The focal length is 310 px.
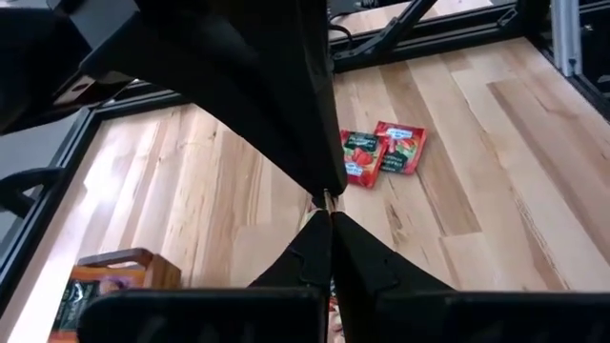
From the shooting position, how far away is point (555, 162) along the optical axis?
0.34 m

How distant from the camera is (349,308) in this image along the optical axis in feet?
0.26

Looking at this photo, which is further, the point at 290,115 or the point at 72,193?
the point at 72,193

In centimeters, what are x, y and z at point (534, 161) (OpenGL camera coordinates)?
(25.4, 1.4, -34.1)

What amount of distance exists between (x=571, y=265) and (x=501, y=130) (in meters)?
0.17

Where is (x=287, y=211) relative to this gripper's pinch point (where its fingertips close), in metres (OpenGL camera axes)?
(-0.033, -0.026, -0.255)

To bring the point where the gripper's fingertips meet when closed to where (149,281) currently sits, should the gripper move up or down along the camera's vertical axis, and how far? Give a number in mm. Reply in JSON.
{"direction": "down", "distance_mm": 81}

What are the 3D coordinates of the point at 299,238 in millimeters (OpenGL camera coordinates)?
(-2, -17, -82)

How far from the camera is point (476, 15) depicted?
491 mm

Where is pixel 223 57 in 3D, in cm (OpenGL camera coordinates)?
(-2.4, 3.4, -9.0)

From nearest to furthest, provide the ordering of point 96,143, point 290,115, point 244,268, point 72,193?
1. point 290,115
2. point 244,268
3. point 72,193
4. point 96,143

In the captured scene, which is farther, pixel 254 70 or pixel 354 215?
pixel 354 215

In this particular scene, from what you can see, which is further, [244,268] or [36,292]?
[36,292]

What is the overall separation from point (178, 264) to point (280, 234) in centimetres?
12.1

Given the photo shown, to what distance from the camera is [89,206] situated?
434 mm

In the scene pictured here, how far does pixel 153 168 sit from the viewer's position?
1.497 ft

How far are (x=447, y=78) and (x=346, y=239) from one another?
444mm

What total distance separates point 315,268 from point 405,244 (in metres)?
0.27

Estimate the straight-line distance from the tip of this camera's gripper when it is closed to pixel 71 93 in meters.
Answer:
0.12

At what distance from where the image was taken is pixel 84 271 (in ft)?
0.94

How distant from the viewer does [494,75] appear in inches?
17.10

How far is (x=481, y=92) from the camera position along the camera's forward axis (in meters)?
0.42

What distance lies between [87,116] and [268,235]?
0.43 m

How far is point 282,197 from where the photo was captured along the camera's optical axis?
0.38m

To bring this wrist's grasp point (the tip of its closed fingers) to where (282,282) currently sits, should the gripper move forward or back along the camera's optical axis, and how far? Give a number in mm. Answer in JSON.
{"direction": "back", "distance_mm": 50}

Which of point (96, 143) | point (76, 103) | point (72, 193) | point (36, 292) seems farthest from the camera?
point (96, 143)

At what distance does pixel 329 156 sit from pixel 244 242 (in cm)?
27.9
